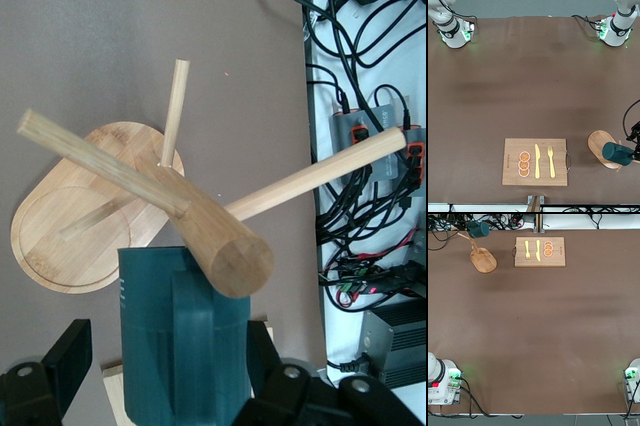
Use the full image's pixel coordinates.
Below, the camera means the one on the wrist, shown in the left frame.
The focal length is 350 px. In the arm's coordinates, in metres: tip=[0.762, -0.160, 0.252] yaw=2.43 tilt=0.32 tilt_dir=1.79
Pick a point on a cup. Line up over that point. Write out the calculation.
Cup: pixel (183, 354)
Spot straight below the gripper: (168, 346)
Error right in the picture ≈ 0.003 m
Error up in the picture ≈ 0.007 m (measured in the arm's xy plane; from this camera angle, the point appears below the landing spot)
Picture right, in the arm's axes = (cos(yaw), sin(yaw)) = (cos(2.43), sin(2.43)) = (-0.757, 0.653)
Picture up, in the arm's axes = (-sin(yaw), cos(yaw)) = (-0.653, -0.757)
Move = error right × picture right + error up × picture up = 0.003 × (-0.757, 0.653) + 0.007 × (-0.653, -0.757) = (-0.007, -0.003) m
New position = tip + move = (0.762, -0.160) + (-0.007, -0.003) = (0.755, -0.163) m
Distance to move = √((-0.007)² + (-0.003)²) = 0.008 m
Lined up already (within 0.02 m)? 0.008 < 0.02, so yes
